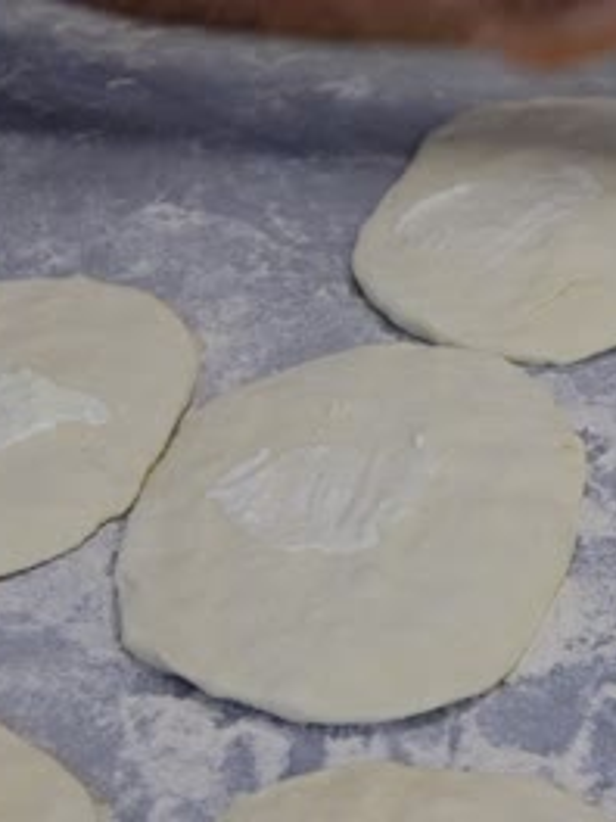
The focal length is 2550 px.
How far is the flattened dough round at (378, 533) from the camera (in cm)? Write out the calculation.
Edge pixels: (123, 530), (578, 527)
Real size ≈ 12.7 cm
Apparent size = √((578 − 123)² + (530 − 527)²) = 455 px
Depth = focal length × real size / apparent size = 2550 × 12.7 / 455 = 71.2 cm
